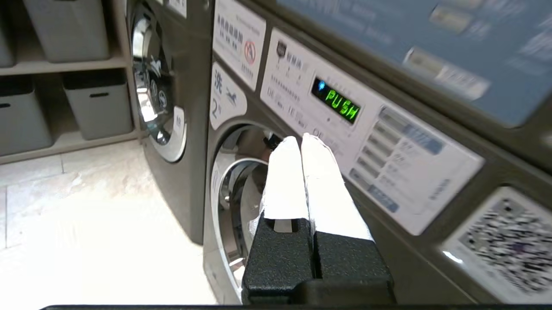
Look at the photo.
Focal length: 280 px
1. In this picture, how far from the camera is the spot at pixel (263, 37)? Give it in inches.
Roughly 15.1 inches from the viewpoint.
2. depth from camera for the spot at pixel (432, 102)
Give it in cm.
23.3 centimeters, roughly.
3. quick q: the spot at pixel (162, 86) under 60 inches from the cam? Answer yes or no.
Yes.
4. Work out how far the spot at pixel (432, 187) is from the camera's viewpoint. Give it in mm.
Roughly 258 millimeters from the viewpoint.
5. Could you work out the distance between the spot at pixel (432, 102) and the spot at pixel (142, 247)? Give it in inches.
Around 52.4 inches.
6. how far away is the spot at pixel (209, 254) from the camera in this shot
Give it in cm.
It's 96.3 centimeters away.
